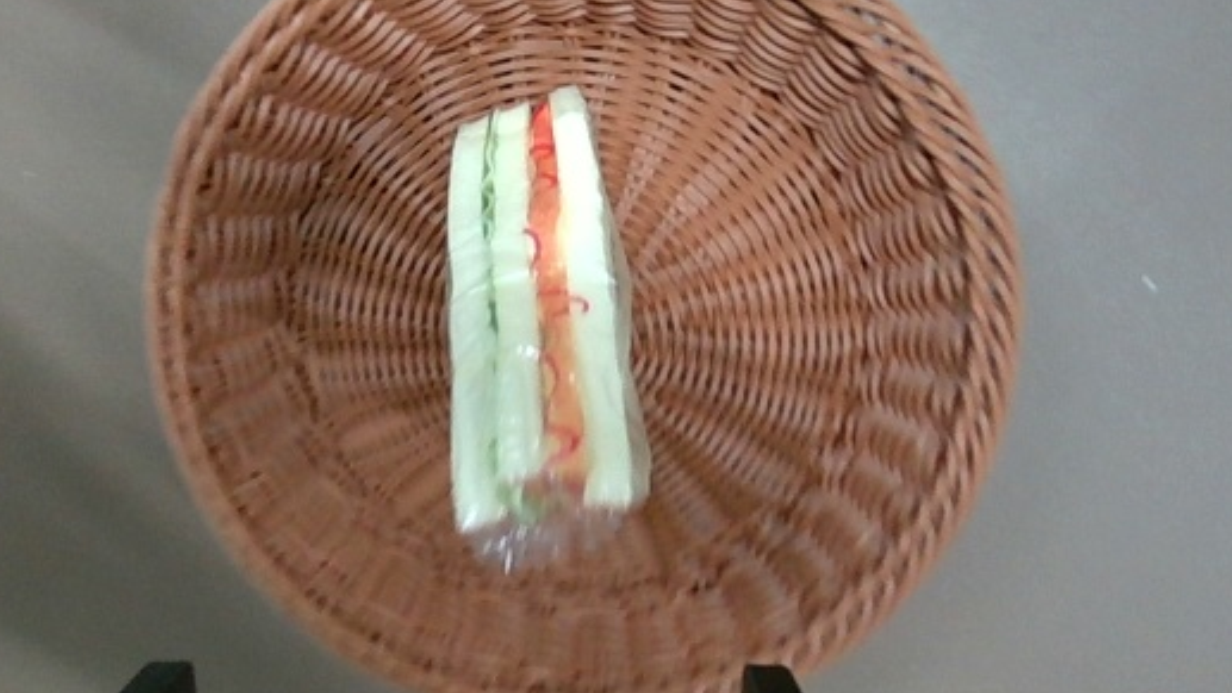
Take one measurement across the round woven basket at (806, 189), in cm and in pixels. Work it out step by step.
Actual size ≈ 28.9 cm
Edge pixels: (151, 303), (1016, 303)
Size in pixels = 1016 - 151 = 865 px
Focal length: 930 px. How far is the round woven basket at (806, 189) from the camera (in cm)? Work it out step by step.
Depth = focal length · actual size / size in pixels = 930 · 28.9 / 865 = 31.1 cm
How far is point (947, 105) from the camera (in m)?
0.278
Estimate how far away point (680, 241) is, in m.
0.336
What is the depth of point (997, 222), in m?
0.285
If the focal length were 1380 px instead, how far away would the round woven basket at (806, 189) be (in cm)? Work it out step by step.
Depth = focal length · actual size / size in pixels = 1380 · 28.9 / 865 = 46.1 cm
